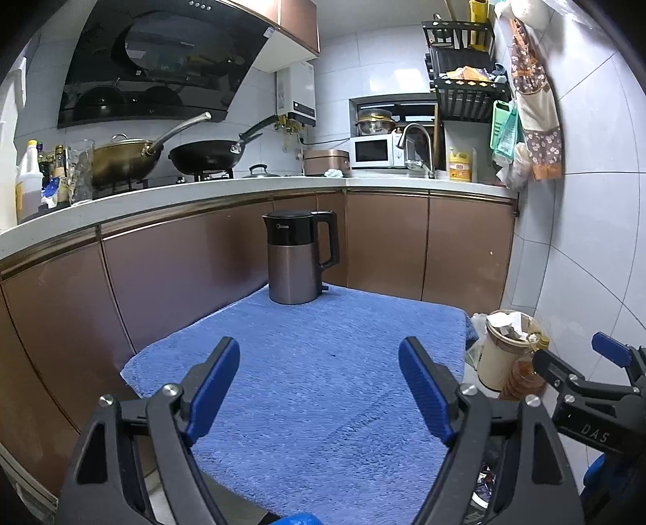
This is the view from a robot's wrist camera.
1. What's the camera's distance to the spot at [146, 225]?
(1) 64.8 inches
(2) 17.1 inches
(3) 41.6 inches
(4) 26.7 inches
(2) 17.1 inches
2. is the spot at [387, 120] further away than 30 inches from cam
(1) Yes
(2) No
(1) Yes
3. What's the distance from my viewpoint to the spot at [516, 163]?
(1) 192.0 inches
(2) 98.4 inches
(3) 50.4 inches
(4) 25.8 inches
(4) 25.8 inches
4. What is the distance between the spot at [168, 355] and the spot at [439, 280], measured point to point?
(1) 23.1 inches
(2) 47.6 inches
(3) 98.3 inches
(2) 47.6 inches
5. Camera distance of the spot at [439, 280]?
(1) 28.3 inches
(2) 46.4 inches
(2) 46.4 inches
